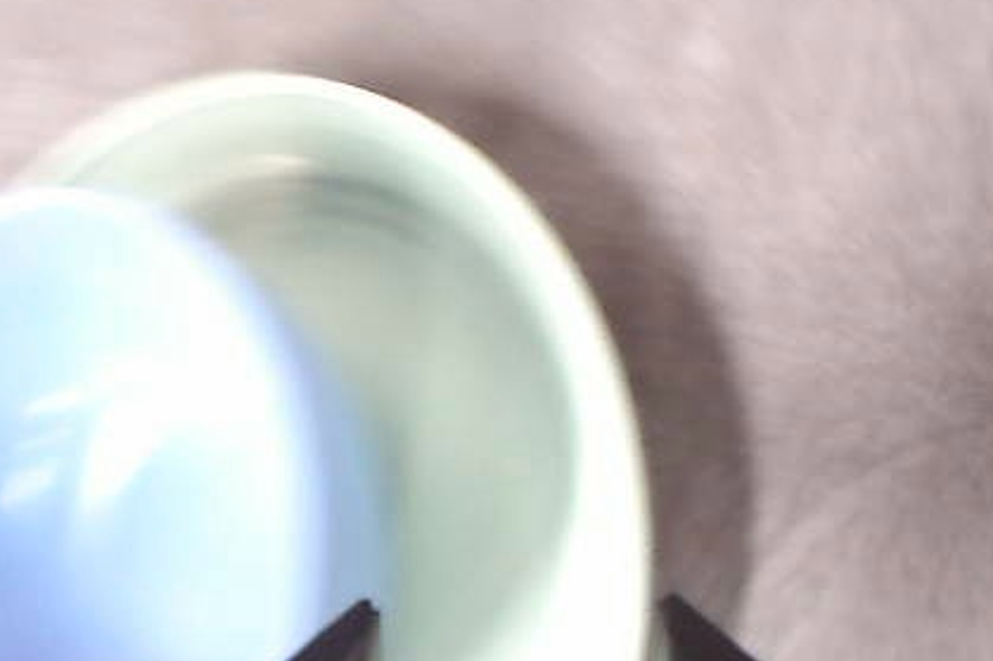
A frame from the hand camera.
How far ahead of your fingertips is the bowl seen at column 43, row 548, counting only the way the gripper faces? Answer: around 10.6 cm
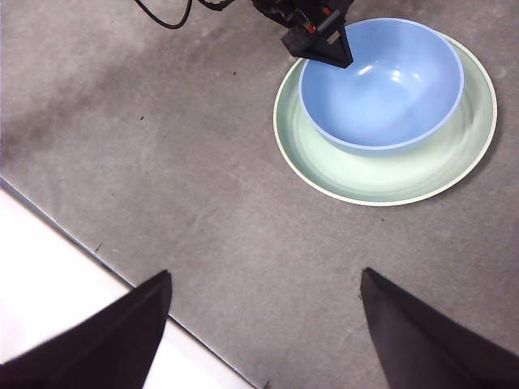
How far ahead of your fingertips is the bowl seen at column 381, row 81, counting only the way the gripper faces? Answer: around 29.4 cm
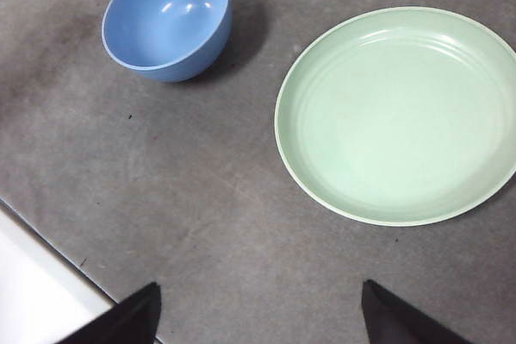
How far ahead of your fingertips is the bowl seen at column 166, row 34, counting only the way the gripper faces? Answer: around 36.6 cm
